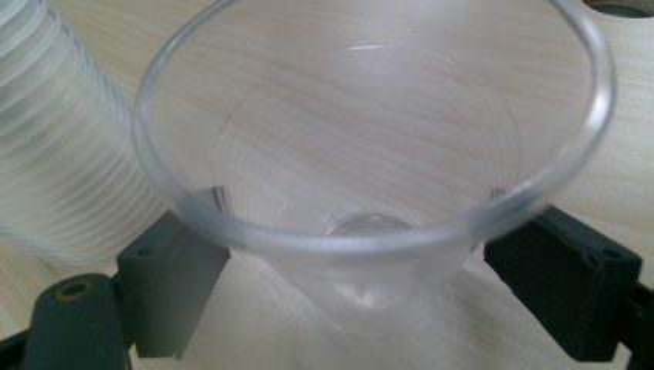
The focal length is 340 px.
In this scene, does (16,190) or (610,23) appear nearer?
(16,190)

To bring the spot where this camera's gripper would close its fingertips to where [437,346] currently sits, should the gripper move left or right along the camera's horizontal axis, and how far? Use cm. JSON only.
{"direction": "right", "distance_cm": 2.7}

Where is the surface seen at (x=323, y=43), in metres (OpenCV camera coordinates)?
(-0.002, -0.093, 0.221)

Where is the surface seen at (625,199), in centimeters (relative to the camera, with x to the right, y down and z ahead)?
(11.5, 0.6, 12.8)

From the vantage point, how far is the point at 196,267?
0.258 feet

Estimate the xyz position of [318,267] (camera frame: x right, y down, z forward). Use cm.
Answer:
(-0.2, 2.6, 10.7)

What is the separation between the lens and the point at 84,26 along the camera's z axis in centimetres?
29.6

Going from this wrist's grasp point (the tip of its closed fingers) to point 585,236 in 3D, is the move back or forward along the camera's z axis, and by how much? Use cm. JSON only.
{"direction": "back", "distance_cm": 4.3}

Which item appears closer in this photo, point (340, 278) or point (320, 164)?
point (340, 278)

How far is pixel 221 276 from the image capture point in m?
0.134

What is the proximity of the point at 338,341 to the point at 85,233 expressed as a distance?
0.103 metres

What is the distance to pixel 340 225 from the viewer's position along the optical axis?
13.9 cm

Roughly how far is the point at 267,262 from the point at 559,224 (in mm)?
94

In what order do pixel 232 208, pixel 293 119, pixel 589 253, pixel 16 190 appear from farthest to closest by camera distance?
1. pixel 293 119
2. pixel 232 208
3. pixel 16 190
4. pixel 589 253

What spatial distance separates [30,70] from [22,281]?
0.342 ft

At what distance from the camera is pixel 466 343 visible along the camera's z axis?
108mm

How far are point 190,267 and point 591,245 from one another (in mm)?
84

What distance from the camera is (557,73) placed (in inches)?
6.80

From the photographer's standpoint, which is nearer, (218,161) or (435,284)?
(435,284)

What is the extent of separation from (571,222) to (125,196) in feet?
0.482

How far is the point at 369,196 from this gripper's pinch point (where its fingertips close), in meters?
0.035

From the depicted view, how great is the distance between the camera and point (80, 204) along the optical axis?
0.392ft

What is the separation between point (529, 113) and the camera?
16.0cm

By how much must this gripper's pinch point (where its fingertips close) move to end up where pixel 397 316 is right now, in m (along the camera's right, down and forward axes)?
(0.016, 0.039, 0.003)

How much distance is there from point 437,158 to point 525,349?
0.081 m

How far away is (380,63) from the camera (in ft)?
0.656

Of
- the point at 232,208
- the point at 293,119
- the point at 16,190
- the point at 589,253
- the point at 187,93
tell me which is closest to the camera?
the point at 589,253
